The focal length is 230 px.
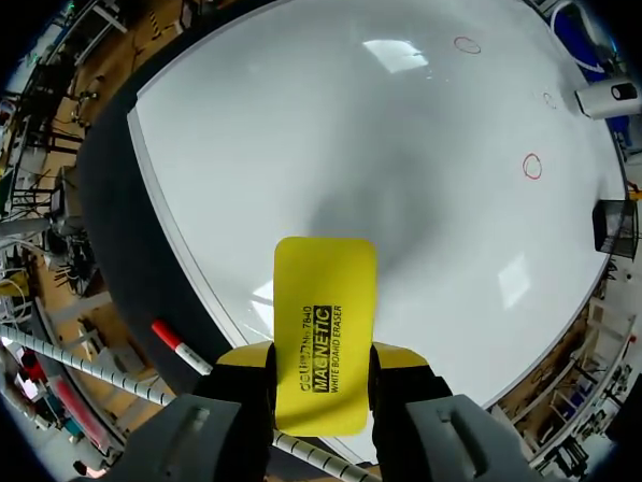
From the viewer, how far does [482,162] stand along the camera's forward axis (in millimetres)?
160

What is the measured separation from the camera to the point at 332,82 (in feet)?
0.523

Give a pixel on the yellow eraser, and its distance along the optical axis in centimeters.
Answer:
(323,328), 9.0 centimeters

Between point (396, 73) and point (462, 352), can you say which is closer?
point (396, 73)

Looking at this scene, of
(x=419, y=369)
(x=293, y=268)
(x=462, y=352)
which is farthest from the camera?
(x=462, y=352)

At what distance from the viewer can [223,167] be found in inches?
6.67

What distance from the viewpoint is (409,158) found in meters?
0.163

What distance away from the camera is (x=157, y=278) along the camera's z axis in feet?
0.609

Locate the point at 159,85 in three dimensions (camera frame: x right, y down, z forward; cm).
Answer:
(-18.4, -17.9, 16.2)

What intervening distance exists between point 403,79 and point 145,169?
10.34 inches

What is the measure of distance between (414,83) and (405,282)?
0.178 metres

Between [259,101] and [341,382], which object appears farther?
[259,101]

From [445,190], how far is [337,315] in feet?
0.463

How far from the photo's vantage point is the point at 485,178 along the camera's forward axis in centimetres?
16.1

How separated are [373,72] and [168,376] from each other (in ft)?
1.323

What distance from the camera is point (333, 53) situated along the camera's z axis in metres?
0.156

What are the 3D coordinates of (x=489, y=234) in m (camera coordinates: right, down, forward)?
(0.154, -0.008, 0.165)

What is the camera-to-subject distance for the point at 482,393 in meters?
0.182
